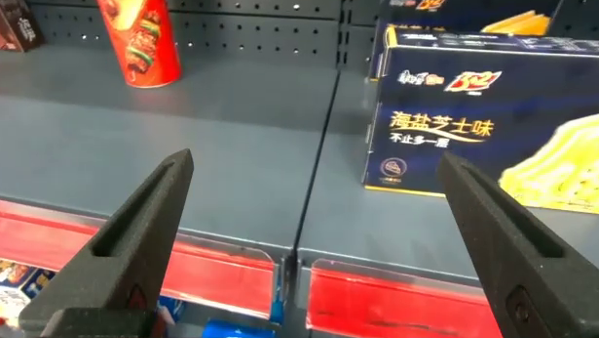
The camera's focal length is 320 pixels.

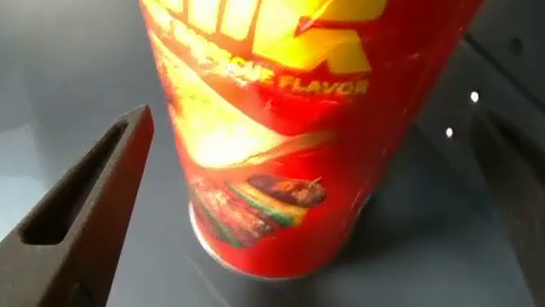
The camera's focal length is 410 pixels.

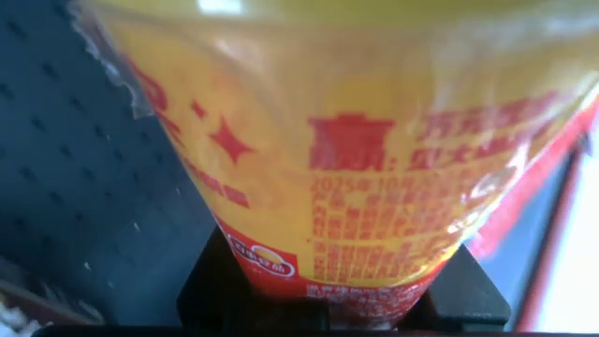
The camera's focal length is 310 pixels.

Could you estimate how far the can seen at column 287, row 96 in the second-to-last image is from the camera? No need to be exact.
Estimated at 7 cm.
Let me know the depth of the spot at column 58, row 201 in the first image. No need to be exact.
Around 22 cm.
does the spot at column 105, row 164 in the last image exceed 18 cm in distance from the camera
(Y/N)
Y
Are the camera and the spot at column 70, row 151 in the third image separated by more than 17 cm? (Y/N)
Y
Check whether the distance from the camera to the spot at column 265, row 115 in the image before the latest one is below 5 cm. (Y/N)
N
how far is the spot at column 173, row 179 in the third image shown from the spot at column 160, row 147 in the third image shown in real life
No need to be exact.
About 4 cm apart.
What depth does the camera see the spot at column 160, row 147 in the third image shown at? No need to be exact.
That's 27 cm.
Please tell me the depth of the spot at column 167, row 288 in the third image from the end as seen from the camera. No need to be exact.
Roughly 22 cm.
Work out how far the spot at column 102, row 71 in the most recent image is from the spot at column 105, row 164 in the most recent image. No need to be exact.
I'd say 7 cm.
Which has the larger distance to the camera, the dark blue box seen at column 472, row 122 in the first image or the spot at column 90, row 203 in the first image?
The spot at column 90, row 203 in the first image is further.
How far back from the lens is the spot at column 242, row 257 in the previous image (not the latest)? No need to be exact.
Estimated at 14 cm.
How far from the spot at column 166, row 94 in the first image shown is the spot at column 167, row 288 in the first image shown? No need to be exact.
Around 21 cm.
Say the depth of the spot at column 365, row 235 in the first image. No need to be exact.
20 cm.
